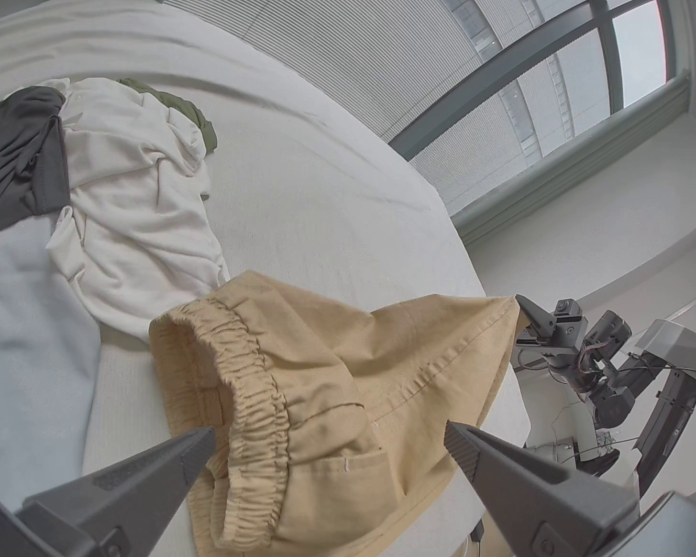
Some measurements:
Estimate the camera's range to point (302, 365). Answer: I'd say 14 cm.
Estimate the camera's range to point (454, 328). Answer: I'd say 26 cm.
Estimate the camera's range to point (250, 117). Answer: I'd say 39 cm.
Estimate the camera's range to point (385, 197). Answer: I'd say 65 cm.
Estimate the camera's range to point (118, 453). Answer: I'd say 9 cm.
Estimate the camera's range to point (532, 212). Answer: I'd say 171 cm.
